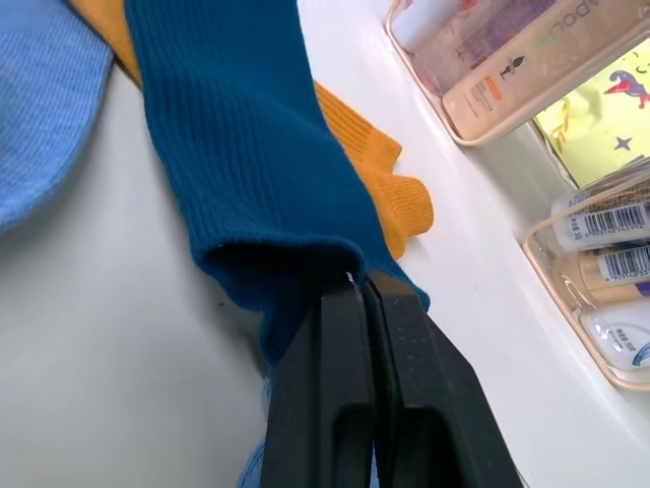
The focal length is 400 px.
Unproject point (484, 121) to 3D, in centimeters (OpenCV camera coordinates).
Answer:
(9.9, -7.7, 24.6)

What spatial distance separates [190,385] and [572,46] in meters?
0.239

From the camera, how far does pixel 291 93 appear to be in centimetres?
16.5

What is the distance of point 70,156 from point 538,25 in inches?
9.29

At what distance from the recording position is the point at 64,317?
88 mm

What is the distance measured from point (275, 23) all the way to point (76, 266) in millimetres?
138

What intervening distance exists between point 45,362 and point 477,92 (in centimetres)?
25.4

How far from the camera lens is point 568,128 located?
0.371 metres

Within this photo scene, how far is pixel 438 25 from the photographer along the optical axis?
9.94 inches

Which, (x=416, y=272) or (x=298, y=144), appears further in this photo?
(x=416, y=272)

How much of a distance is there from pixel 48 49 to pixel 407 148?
166 millimetres

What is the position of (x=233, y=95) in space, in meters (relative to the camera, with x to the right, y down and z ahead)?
(-0.031, -0.050, 0.132)

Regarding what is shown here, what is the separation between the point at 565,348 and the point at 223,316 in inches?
8.22

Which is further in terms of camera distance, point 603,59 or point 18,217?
point 603,59

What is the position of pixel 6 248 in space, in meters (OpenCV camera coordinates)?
(-0.071, 0.001, 0.087)

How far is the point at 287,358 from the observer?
6.6 cm

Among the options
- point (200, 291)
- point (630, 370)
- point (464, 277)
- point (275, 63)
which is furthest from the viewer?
point (630, 370)

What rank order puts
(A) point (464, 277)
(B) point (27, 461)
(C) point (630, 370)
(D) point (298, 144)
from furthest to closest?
(C) point (630, 370), (A) point (464, 277), (D) point (298, 144), (B) point (27, 461)

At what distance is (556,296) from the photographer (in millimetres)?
246

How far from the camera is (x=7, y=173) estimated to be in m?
0.084

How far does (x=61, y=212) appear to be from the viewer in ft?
0.317

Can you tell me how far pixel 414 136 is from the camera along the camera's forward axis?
23.2 cm

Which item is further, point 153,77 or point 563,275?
point 563,275
